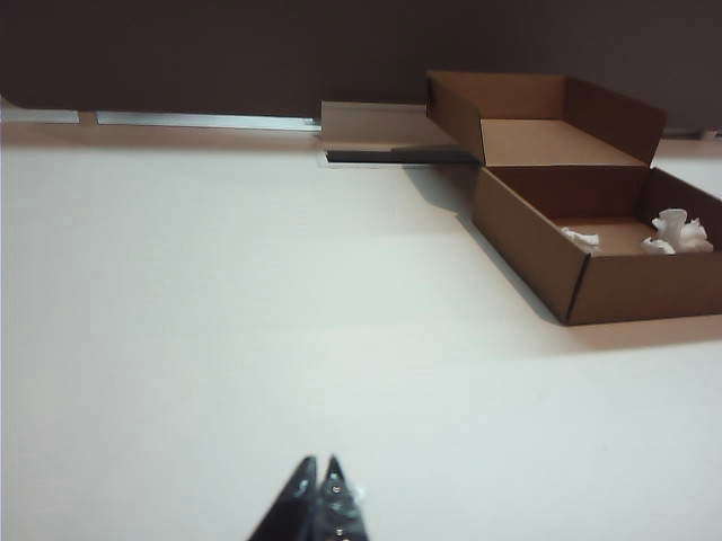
How far off is the spot at (545, 337) from whoever took this picture in centimetres? A rough figure will do.
38 cm.
Depth reading at the spot at (255, 306) in centimetres? A rough figure will do.
38 cm.
Does this frame include the paper box?
Yep.
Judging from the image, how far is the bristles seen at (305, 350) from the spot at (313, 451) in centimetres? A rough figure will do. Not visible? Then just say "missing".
missing
